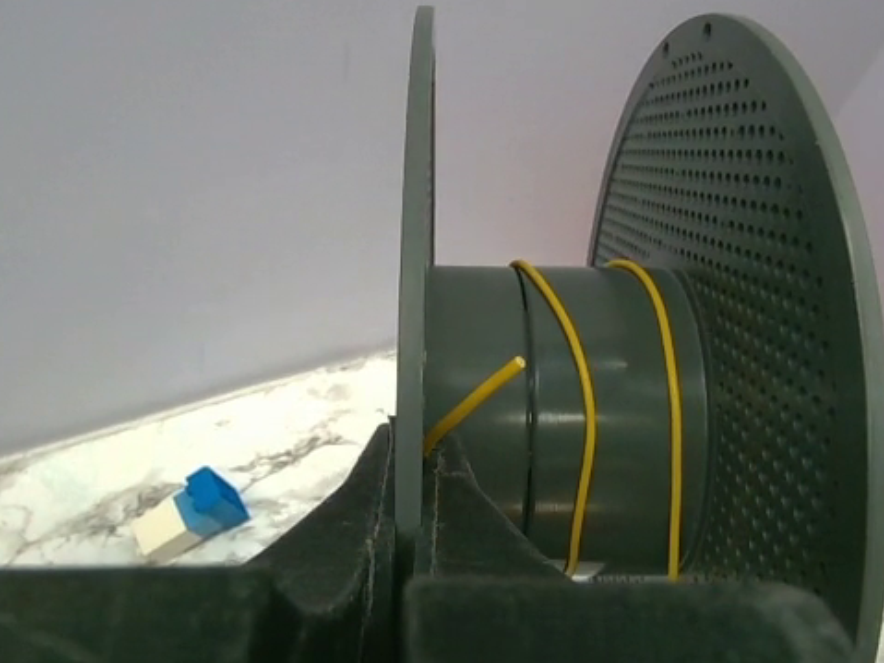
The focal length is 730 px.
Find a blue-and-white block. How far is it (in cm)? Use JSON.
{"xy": [207, 508], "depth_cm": 56.3}
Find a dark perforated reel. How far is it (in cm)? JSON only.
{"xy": [728, 198], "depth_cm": 15.7}
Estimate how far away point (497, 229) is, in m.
0.680
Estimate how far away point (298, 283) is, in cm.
62.0
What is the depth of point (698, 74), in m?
0.171
